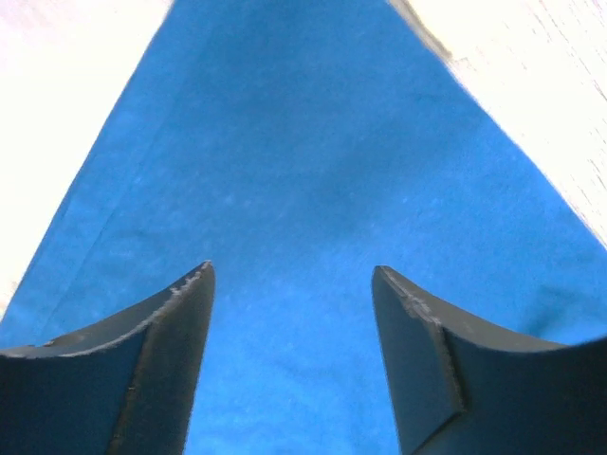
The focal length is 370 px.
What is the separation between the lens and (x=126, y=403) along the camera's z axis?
7.4cm

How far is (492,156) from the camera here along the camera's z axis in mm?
241

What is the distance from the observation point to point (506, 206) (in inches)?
9.86

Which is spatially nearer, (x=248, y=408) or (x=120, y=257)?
(x=120, y=257)

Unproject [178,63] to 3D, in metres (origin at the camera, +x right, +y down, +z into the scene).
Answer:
(-0.073, -0.096, 0.214)

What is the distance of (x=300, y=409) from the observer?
28.2cm

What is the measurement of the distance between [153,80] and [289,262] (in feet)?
0.454

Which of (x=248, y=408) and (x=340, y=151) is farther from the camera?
(x=248, y=408)

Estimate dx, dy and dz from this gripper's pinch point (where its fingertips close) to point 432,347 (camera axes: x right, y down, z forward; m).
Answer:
(0.033, 0.009, -0.063)

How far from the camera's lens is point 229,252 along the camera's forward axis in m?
0.245

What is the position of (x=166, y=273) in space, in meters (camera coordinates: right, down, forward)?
(-0.092, 0.029, 0.246)

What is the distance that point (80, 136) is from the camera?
22.0cm

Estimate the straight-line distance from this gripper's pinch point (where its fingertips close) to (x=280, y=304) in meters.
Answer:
0.114

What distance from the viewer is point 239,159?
0.755 ft

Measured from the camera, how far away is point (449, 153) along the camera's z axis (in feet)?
0.781

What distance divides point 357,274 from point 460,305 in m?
0.081

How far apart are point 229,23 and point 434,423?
0.216 metres

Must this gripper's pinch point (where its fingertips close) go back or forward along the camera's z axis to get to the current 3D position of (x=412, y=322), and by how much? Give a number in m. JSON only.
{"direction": "back", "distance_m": 0.048}

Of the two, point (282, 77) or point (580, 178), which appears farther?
point (580, 178)

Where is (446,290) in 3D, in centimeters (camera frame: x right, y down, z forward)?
(10.1, 4.3, 26.4)

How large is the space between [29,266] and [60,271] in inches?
0.74

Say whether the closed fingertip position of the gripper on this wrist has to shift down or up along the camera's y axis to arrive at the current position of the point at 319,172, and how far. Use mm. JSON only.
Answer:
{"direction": "up", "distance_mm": 55}

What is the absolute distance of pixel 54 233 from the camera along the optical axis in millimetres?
234

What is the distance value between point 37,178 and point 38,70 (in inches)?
2.46

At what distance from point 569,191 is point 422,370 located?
0.745 feet
